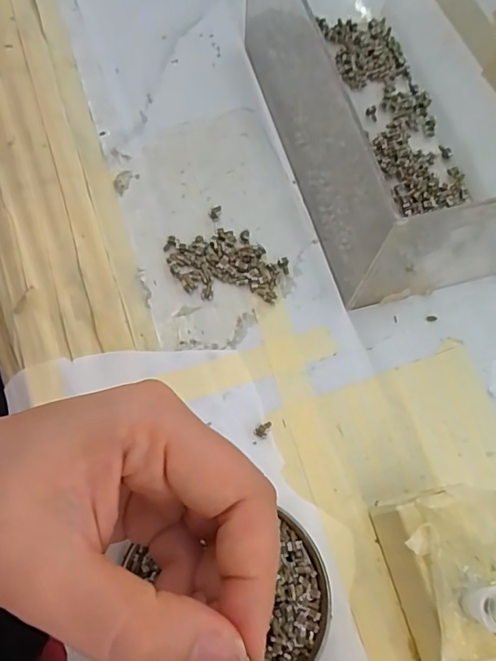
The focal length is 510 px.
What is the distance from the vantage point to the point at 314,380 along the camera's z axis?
9.18 inches

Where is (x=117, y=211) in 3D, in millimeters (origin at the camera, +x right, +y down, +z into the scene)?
(-66, -57, 262)

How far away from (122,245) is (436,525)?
0.599 ft

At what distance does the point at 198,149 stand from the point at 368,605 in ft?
0.761

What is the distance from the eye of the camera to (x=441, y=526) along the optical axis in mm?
179

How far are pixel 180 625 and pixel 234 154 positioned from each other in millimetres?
230

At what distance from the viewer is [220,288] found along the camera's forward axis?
24.9 centimetres

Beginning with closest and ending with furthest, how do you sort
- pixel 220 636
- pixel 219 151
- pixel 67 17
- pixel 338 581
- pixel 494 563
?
pixel 220 636, pixel 494 563, pixel 338 581, pixel 219 151, pixel 67 17

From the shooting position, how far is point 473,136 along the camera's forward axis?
0.277 metres

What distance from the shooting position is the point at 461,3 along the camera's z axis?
10.28 inches

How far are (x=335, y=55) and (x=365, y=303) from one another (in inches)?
6.06

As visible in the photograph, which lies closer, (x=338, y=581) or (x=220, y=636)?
(x=220, y=636)

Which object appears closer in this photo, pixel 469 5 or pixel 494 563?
pixel 494 563

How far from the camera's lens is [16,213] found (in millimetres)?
249

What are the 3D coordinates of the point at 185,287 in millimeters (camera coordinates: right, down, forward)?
(-30, -19, 247)

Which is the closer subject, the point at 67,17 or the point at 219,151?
the point at 219,151

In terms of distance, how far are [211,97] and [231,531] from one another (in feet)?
0.798

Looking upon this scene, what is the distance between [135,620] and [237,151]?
233mm

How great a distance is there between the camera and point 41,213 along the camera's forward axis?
249 mm

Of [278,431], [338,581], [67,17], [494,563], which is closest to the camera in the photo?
[494,563]

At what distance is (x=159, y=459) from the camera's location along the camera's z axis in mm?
135

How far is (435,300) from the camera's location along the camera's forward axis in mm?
254

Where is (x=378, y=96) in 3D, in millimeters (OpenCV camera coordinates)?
(70, -124, 301)
